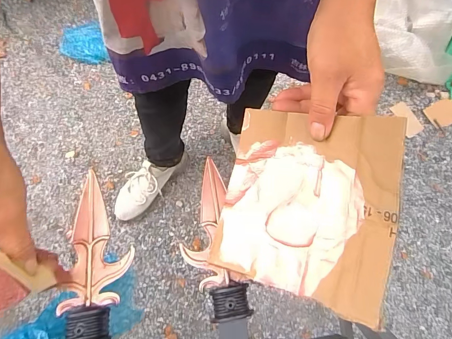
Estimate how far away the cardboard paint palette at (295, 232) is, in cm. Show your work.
Endpoints: (391, 115), (352, 322)
Actual size ~ 18.4 cm
Apparent size = sqrt((391 - 352)**2 + (322 - 115)**2) = 211 px
Focal length ~ 320 px
Distance = focal length * actual size / apparent size = 320 * 18.4 / 211 = 27.9 cm
